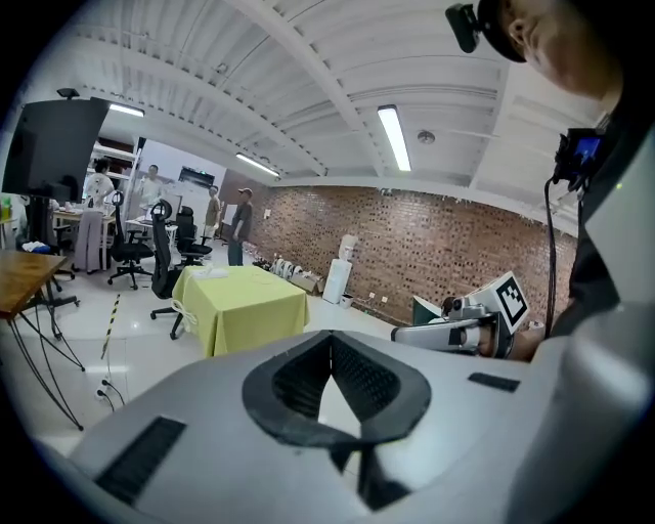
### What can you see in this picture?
I see a wide room with a brick wall, a white ceiling, a table with a yellow-green cloth, black office chairs, and a few people, with a gripper in the foreground.

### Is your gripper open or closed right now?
The gripper looks open, with a gap between its black fingers.

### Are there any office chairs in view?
Yes, there are black office chairs on the left side.

### What is the distance between the camera and the surface at <430, 252> (m)?
Approximately 2.30 m

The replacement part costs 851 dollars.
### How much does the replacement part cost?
The replacement part costs 851 dollars.

### In terms of distance from the camera, does the table seen at <246, 306> exceed the surface at <409, 294>? Reply YES or NO.
NO

